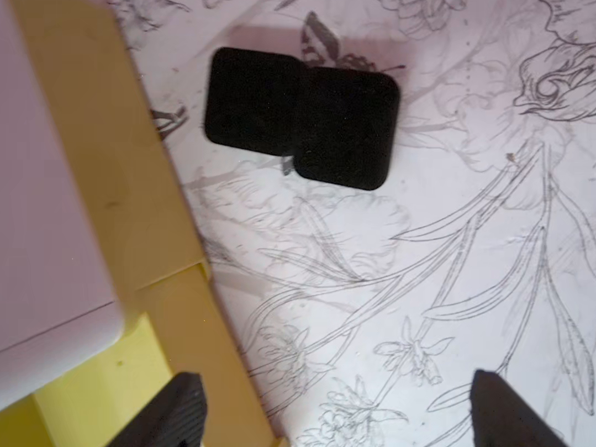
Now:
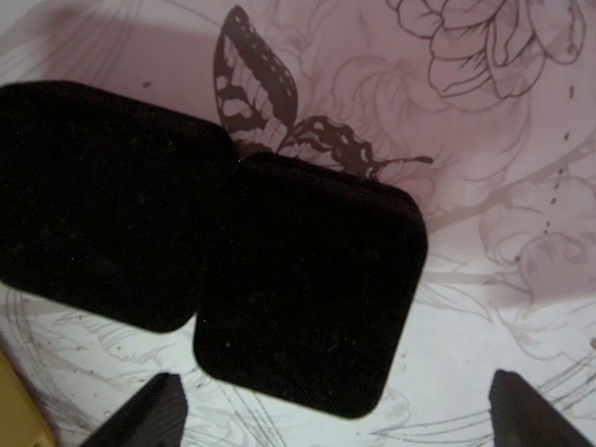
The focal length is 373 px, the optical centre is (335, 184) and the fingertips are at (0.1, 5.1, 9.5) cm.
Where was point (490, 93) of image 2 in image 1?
[427, 29]
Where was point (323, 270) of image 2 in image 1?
[351, 104]
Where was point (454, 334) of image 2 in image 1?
[429, 162]
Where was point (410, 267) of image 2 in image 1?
[391, 95]
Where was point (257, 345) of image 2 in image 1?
[322, 149]
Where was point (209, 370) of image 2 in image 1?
[299, 170]
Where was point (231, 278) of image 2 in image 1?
[310, 116]
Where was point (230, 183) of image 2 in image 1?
[309, 73]
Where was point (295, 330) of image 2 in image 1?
[339, 137]
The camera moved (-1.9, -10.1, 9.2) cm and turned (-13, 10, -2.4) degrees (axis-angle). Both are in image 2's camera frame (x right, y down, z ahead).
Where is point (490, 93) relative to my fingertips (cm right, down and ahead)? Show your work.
Match in image 1: (427, 29)
Lens distortion: small, but non-square pixels can throw off triangulation
Depth ≈ 9.6 cm
Right of the camera ≈ 4.0 cm
Down from the camera ≈ -2.2 cm
Offset = (right, down, depth) - fingertips = (4.0, -2.2, 9.6) - (0.1, 5.1, 9.5) = (3.9, -7.3, 0.1) cm
Would closing now pinch that exact spot? no
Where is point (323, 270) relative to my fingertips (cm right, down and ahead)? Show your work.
Match in image 1: (351, 104)
Lens distortion: small
Corrected for the turn = (351, 104) rotated by (13, -10, 2.4) degrees = (290, 7)
Disparity in y = 7 - 270 = -263 px
Pixels from centre = 7 - 184 = -177 px
Depth = (focal length · move down - pixels from centre · move ahead) / disparity = (373 · (-10.1) - (-177) · 9.2) / (-263) = (-3767.3 - (-1628.4)) / (-263) = -2138.9 / (-263) = 8.1 cm
Right of the camera = (x - centre x) · depth / focal length = (323 - 335) · 8.1 / 373 = -0.3 cm
Down from the camera = (y - centre y) · depth / focal length = (270 - 184) · 8.1 / 373 = 1.9 cm
Offset = (right, down, depth) - fingertips = (-0.3, 1.9, 8.1) - (0.1, 5.1, 9.5) = (-0.4, -3.2, -1.4) cm
Would closing now pinch that exact spot? no
